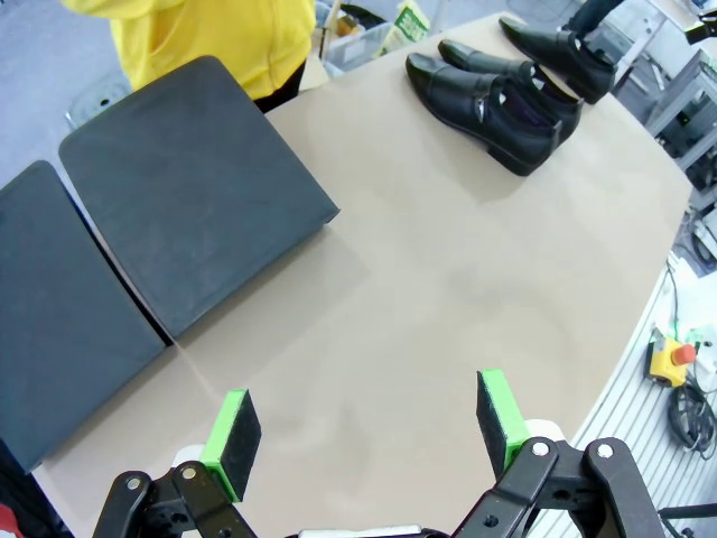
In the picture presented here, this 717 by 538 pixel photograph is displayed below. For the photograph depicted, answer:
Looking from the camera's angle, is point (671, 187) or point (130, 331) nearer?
point (130, 331)

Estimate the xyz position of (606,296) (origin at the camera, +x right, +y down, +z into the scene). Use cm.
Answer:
(36.2, 3.1, 52.6)

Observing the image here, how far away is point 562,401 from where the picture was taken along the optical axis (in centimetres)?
45.6

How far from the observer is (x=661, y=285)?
0.728 m

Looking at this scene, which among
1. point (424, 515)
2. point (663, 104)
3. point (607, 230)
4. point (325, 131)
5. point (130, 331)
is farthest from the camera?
point (663, 104)

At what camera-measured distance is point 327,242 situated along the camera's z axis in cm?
47.8

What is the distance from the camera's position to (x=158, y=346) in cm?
33.9

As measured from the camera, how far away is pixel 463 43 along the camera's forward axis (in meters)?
0.677

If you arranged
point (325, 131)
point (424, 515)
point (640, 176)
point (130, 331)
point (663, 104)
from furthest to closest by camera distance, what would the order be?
point (663, 104) → point (640, 176) → point (325, 131) → point (424, 515) → point (130, 331)

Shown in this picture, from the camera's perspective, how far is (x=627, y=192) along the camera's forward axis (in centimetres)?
61.9

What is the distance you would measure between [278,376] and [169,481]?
0.326 metres

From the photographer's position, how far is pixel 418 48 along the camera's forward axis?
0.644 meters

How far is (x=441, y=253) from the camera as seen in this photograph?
0.500 m

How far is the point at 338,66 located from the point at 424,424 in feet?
6.024

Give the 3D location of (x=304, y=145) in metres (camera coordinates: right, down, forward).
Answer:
(-0.077, -0.175, 0.523)

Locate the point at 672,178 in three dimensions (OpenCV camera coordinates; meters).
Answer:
(0.668, -0.208, 0.675)

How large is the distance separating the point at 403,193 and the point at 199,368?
1.079ft

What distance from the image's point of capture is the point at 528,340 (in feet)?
1.569

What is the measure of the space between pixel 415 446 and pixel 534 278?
271mm

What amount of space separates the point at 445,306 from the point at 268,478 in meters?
0.277

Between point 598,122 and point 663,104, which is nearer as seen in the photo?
point 598,122

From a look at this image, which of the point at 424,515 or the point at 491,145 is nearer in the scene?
the point at 424,515

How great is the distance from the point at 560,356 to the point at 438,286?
0.622ft
